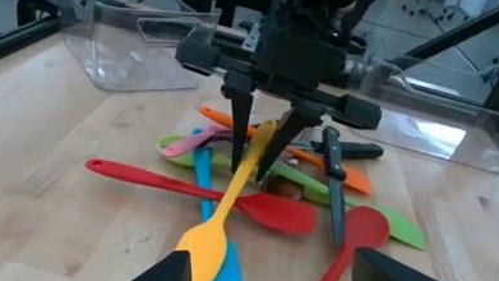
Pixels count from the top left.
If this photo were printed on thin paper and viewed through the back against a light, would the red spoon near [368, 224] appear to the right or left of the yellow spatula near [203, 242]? left
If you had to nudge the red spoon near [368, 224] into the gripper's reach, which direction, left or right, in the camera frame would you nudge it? left
